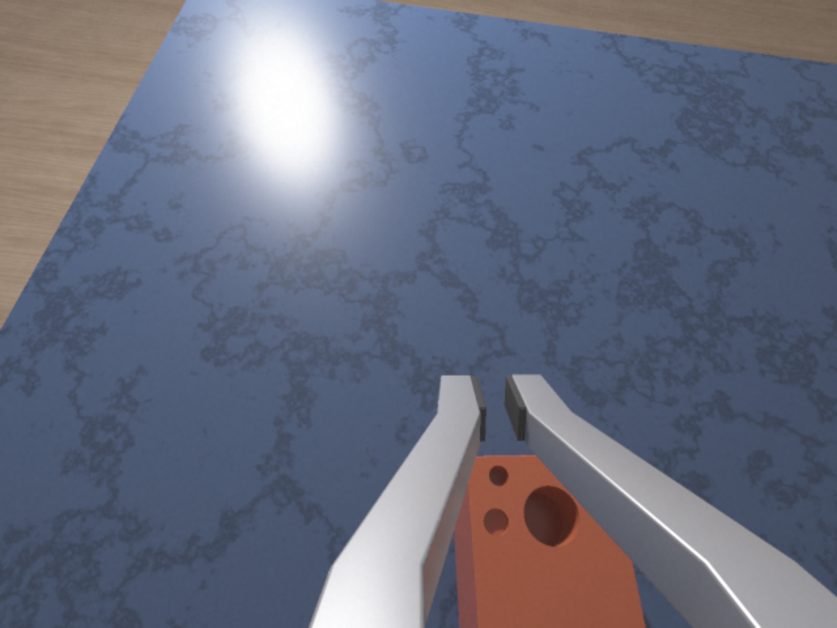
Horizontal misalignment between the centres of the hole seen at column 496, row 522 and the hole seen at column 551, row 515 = 3.1 cm
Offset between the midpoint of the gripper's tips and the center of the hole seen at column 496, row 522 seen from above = 3.9 cm
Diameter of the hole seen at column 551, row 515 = 3.2 cm
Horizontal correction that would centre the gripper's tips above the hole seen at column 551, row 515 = 6.6 cm
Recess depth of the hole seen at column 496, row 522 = 0.5 cm
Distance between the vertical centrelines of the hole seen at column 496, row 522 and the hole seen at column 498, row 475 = 2.5 cm
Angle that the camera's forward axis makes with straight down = 27°
